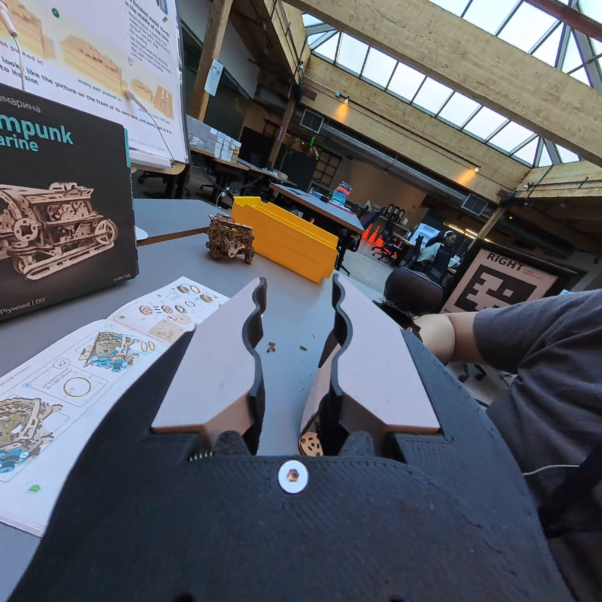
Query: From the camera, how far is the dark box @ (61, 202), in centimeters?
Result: Its depth is about 22.7 cm.
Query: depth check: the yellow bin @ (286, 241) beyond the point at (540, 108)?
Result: nope
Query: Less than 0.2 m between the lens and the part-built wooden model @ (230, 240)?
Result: nope
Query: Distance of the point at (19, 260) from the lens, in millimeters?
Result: 208 mm, roughly.
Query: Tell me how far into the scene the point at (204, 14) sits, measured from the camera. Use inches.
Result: About 193.3 in from the camera.
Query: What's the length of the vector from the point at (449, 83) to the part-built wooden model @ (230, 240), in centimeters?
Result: It comes to 473.1 cm.
